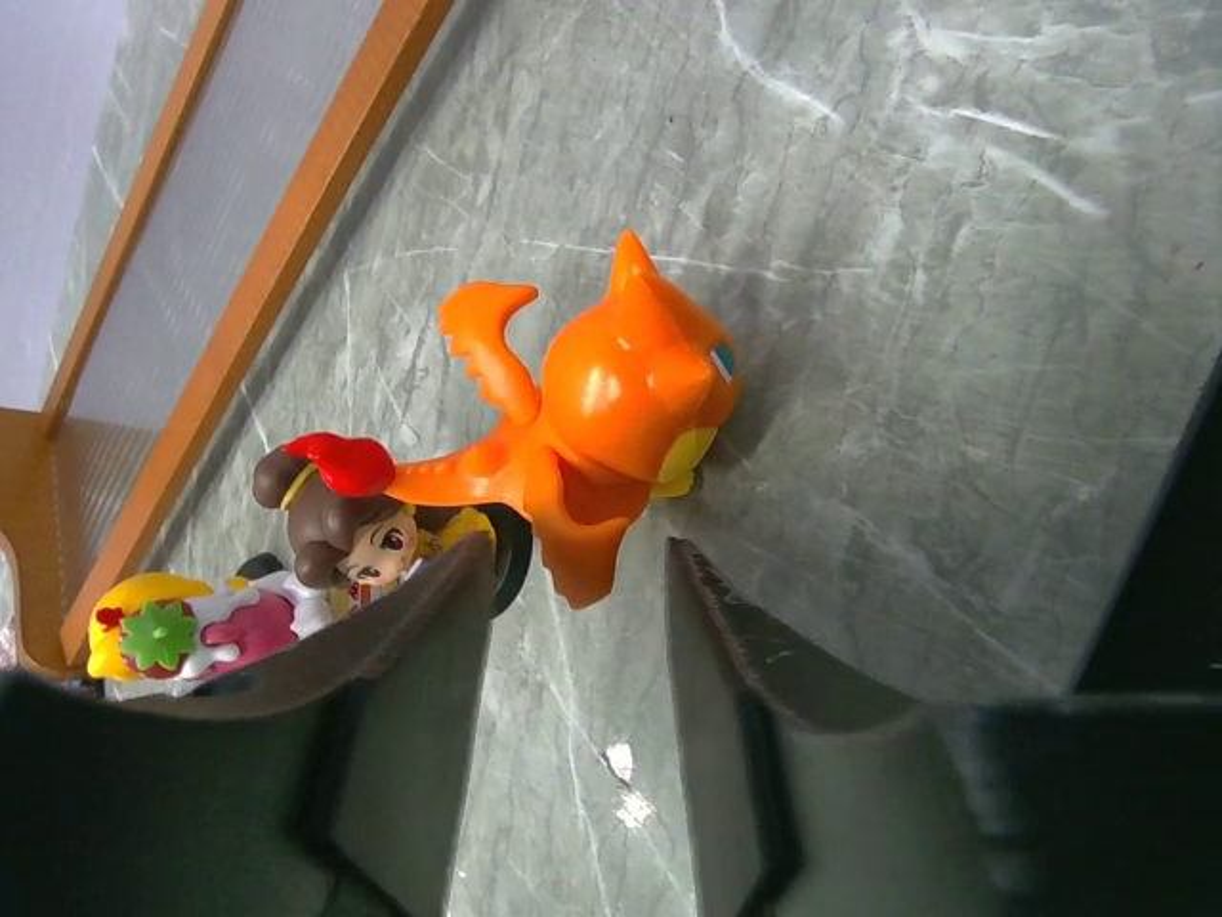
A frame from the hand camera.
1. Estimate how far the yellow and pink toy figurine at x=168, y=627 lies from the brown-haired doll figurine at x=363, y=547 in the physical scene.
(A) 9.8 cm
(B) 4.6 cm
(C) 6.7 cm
C
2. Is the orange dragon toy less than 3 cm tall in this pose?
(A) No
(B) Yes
A
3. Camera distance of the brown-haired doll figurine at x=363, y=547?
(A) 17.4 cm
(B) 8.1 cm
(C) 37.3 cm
A
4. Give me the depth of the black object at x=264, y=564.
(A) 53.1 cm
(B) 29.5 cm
B
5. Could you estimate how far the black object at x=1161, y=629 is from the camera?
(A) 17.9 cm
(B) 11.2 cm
B
